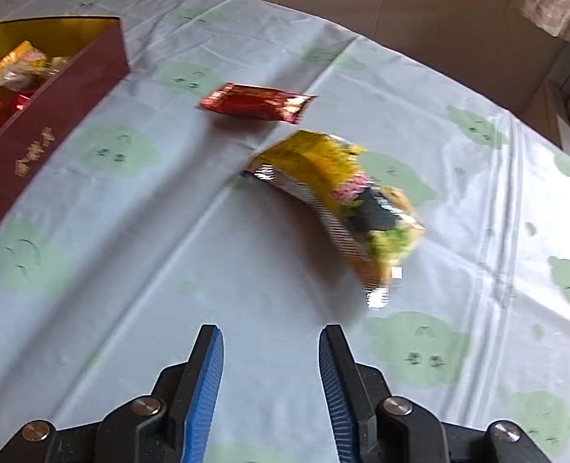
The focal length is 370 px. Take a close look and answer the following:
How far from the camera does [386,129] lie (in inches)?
11.14

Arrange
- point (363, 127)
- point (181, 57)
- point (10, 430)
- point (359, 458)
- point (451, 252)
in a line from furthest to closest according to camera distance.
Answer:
point (181, 57) → point (363, 127) → point (451, 252) → point (10, 430) → point (359, 458)

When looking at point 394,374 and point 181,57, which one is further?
point 181,57

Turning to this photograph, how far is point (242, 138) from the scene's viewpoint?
25.6 cm

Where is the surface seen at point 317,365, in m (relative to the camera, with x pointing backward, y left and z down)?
(-0.180, -0.017, 0.068)

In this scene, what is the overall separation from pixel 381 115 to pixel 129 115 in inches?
7.97

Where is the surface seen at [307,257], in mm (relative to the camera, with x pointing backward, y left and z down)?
(-212, -13, 15)

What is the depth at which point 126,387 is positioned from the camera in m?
0.158

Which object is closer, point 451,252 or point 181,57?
point 451,252

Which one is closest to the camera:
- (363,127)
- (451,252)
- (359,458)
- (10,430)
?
(359,458)

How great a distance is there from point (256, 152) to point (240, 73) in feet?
0.335

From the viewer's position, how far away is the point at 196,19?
35.6 cm

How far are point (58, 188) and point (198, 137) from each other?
0.346 ft

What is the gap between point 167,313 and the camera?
182 mm

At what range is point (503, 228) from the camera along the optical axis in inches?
9.74

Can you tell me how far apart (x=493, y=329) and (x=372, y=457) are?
0.177 metres

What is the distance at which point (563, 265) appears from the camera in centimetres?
23.8

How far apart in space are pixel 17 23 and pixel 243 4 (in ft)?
0.863

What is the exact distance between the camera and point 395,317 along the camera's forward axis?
200 millimetres

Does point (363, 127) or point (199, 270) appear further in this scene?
point (363, 127)

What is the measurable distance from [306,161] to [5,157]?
18.9cm

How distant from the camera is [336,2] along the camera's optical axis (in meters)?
1.135

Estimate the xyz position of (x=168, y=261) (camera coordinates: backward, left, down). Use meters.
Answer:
(-0.199, 0.064, 0.017)
